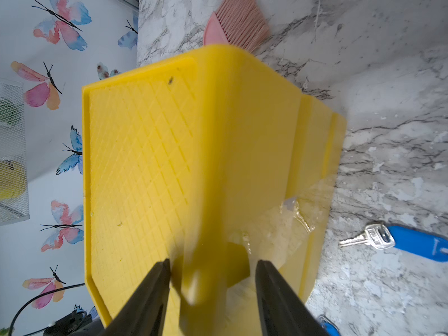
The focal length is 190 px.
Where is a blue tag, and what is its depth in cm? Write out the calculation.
Location: (427, 245)
Endpoints: (417, 254), (424, 232)
Size in pixels = sqrt((424 - 417)^2 + (254 - 232)^2) = 23 px
True size ≈ 2.1 cm
Distance from the camera = focal length * true size / size in pixels = 190 * 2.1 / 23 = 17.3 cm
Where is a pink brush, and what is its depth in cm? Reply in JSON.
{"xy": [237, 26], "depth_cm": 31.0}
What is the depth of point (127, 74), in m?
0.12
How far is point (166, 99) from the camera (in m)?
0.09
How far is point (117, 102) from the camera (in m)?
0.13
